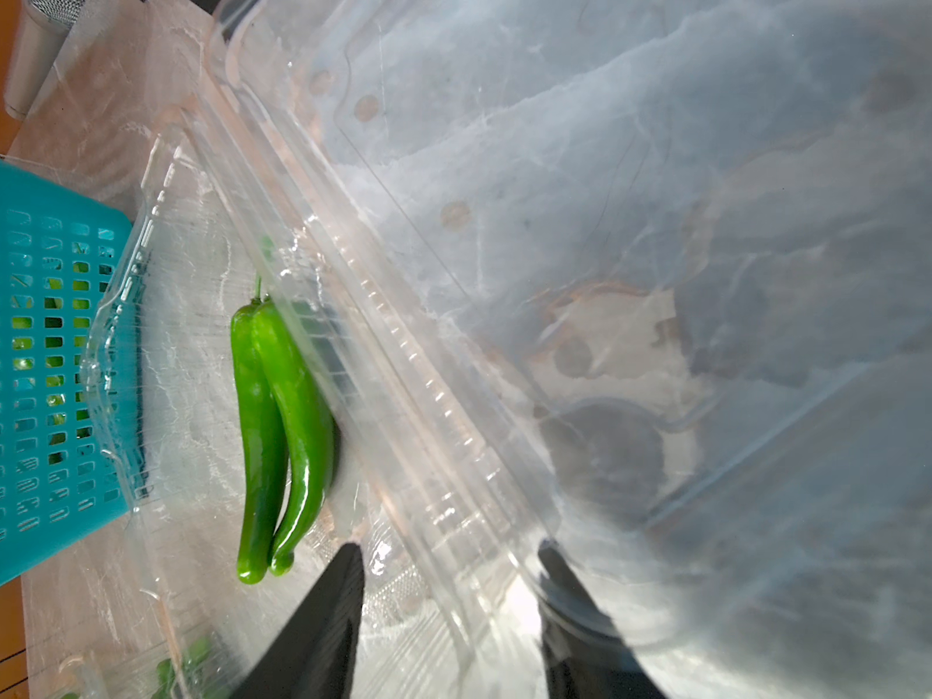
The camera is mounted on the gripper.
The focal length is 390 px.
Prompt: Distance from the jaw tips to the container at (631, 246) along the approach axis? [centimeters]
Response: 4.1 cm

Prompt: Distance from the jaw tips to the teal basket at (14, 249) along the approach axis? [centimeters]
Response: 14.9 cm

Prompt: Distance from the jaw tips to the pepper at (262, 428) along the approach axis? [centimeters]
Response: 6.6 cm

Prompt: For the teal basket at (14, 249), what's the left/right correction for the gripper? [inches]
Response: 9.5 in left

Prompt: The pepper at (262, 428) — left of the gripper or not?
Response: yep

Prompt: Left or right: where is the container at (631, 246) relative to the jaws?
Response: right

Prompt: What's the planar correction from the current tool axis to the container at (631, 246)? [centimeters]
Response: 4.8 cm right, then 6.3 cm up

